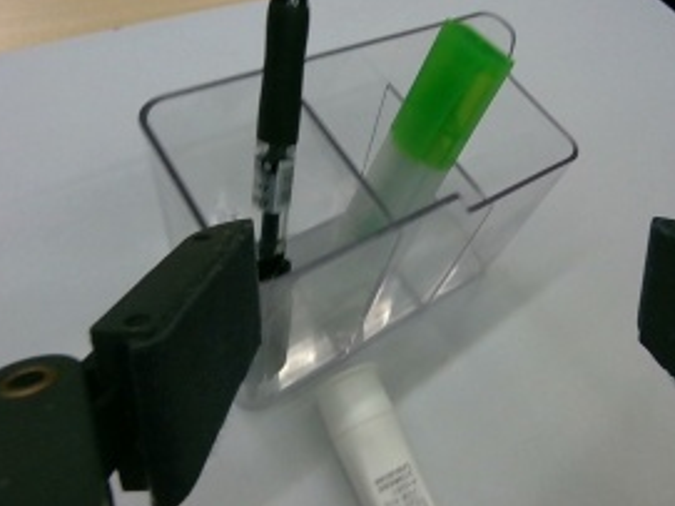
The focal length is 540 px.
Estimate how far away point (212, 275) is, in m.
0.077
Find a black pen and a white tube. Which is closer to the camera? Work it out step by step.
Black pen: at (282, 88), depth ≈ 14.5 cm
White tube: at (379, 464), depth ≈ 17.6 cm
Comparison: 14.5 < 17.6
Closer to the camera: black pen
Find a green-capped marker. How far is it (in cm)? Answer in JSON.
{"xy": [442, 100], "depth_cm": 16.0}
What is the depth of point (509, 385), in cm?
22.6
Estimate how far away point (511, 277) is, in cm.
25.8
